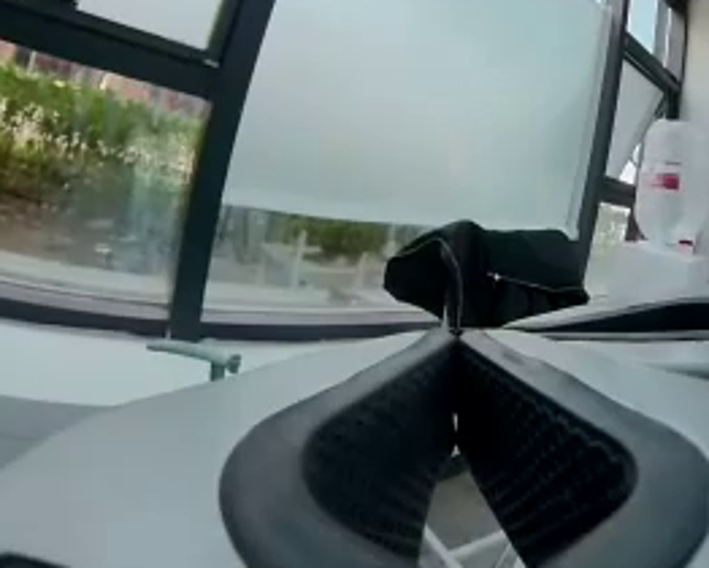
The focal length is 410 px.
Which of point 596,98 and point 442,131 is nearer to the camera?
point 442,131

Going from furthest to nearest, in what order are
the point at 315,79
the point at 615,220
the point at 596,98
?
the point at 615,220 → the point at 596,98 → the point at 315,79

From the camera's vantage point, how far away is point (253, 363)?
3.688 ft

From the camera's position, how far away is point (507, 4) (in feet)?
4.095

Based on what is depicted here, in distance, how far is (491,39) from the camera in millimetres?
1278

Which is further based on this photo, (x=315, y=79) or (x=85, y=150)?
(x=315, y=79)

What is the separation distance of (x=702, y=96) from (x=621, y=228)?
111.4 cm

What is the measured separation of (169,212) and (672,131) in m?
1.655

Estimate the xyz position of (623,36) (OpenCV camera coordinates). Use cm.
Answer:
(138.1, -120.6, 151.8)

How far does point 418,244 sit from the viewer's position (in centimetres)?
98.1

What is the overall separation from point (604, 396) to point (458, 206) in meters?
1.490

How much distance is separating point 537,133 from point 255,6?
1273 mm

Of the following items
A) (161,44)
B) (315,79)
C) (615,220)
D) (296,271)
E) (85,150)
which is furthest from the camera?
(615,220)

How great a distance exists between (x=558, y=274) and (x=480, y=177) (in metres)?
0.646

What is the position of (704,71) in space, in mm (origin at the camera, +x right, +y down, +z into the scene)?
(2285, -1231, 1777)

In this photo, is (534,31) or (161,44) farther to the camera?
(534,31)

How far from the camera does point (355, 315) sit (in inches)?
55.87

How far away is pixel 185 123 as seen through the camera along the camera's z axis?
1.021 metres

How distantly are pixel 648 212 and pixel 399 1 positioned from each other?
3.897ft

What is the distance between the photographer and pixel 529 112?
4.889 feet

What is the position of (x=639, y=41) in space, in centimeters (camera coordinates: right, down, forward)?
(172.1, -137.2, 175.5)

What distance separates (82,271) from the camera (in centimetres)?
106.4

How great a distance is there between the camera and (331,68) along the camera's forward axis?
1.091 meters
